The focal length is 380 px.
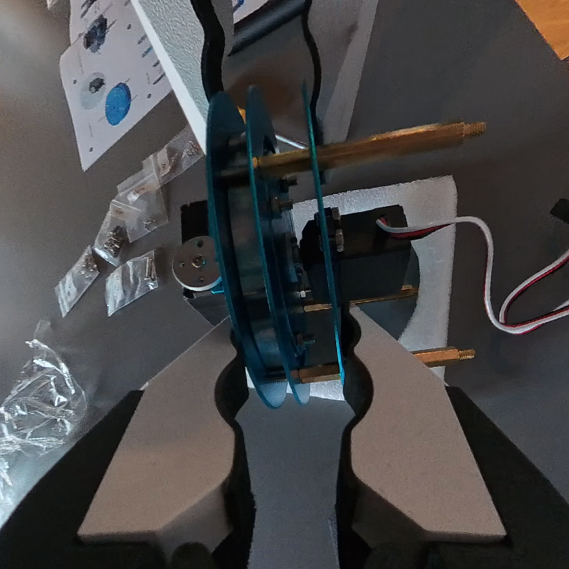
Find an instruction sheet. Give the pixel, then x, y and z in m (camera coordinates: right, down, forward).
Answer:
(109, 84), at (-0.184, -0.204, 0.456)

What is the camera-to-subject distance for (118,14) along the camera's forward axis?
0.472 meters

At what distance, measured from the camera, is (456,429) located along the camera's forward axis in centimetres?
7.6

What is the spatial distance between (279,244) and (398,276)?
0.057m

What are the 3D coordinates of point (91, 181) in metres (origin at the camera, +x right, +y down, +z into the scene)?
(-0.199, -0.099, 0.428)

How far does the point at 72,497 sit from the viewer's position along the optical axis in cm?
6.5

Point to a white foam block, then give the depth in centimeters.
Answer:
(436, 273), 19.4 centimeters

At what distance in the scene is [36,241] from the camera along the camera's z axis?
45.4cm

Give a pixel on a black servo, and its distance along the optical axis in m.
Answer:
(358, 255), 0.146 m

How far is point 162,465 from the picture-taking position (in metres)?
0.071

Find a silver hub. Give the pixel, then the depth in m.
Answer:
(196, 265), 0.135 m

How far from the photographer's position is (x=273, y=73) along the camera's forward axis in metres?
0.324

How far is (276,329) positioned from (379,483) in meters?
0.057

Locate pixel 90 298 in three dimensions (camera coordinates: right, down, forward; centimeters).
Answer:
(-17.8, 1.7, 36.2)

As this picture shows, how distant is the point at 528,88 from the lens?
210 mm

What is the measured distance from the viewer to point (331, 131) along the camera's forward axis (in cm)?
14.5

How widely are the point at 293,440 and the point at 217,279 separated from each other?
0.394 ft
